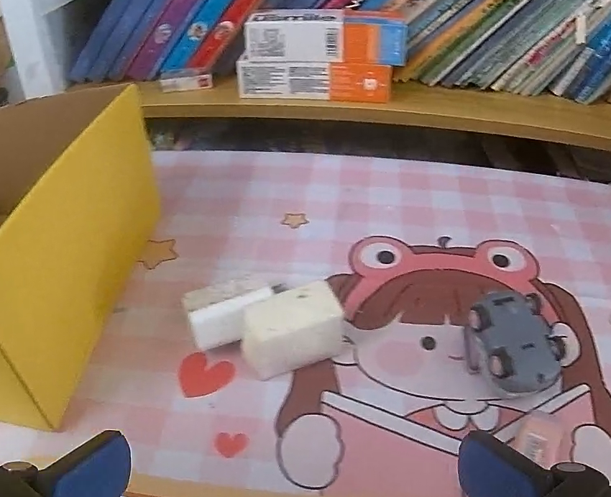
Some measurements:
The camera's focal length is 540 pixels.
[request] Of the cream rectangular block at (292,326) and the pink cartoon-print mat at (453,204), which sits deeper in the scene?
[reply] the pink cartoon-print mat
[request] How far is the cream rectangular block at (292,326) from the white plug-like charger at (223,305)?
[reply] ~0.044m
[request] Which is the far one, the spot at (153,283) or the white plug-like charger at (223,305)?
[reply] the spot at (153,283)
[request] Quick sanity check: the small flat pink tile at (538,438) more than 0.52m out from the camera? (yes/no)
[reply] no
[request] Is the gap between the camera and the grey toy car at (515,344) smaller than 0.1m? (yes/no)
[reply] no
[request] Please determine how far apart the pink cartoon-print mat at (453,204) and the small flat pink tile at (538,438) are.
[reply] ~0.231m
